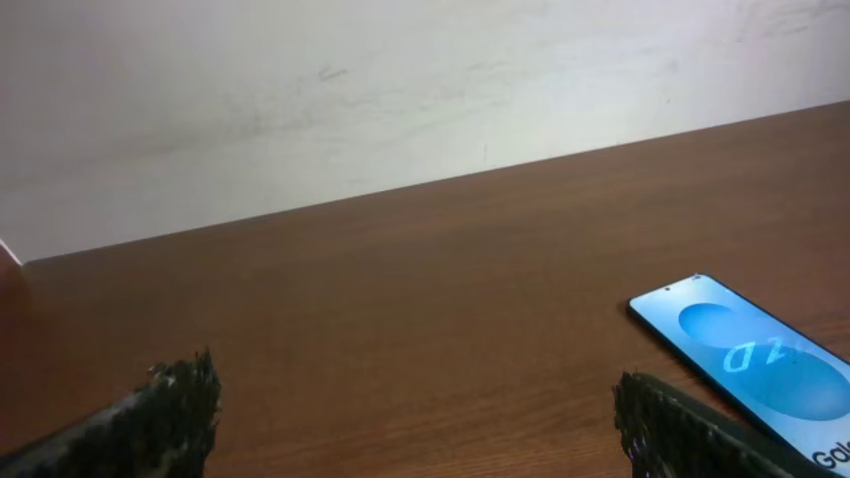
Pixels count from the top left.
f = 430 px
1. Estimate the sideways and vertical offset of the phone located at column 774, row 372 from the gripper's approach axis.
Move 21.5 cm right and 11.6 cm down.
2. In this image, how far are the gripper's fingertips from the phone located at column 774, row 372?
I'd put it at 27.7 cm.
